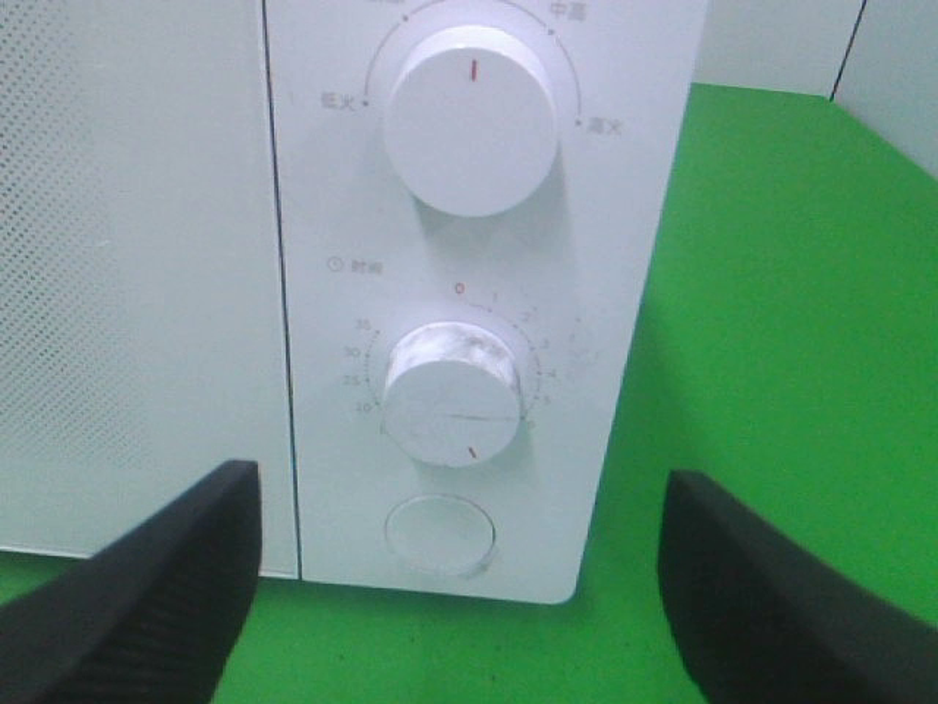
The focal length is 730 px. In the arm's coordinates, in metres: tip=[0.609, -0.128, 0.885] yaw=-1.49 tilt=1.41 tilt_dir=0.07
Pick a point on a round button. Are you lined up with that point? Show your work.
Round button: pixel (434, 533)
Spot straight below the gripper: below the picture
Gap right in the picture ≈ 0.000 m
Gap up in the picture ≈ 0.083 m
Picture right, in the arm's axes = (cos(yaw), sin(yaw)) = (cos(-1.49), sin(-1.49)) = (0.081, -0.997)
Picture up, in the arm's axes = (-sin(yaw), cos(yaw)) = (0.997, 0.081)
Move = gap right · picture right + gap up · picture up = 0.000 · (0.081, -0.997) + 0.083 · (0.997, 0.081) = (0.083, 0.007) m
Target = tip + move = (0.609, -0.128) + (0.083, 0.007) = (0.692, -0.121) m
Distance to move = √(0.083² + 0.007²) = 0.083 m
Lined up (within 0.02 m)? 0.083 ≥ 0.02, so no
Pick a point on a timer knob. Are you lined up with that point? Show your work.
Timer knob: pixel (455, 393)
Spot straight below the gripper: below the picture
Gap right in the picture ≈ -0.001 m
Gap up in the picture ≈ 0.065 m
Picture right, in the arm's axes = (cos(yaw), sin(yaw)) = (cos(-1.49), sin(-1.49)) = (0.081, -0.997)
Picture up, in the arm's axes = (-sin(yaw), cos(yaw)) = (0.997, 0.081)
Move = gap right · picture right + gap up · picture up = -0.001 · (0.081, -0.997) + 0.065 · (0.997, 0.081) = (0.065, 0.006) m
Target = tip + move = (0.609, -0.128) + (0.065, 0.006) = (0.674, -0.122) m
Distance to move = √(0.065² + 0.006²) = 0.065 m
Lined up (within 0.02 m)? 0.065 ≥ 0.02, so no
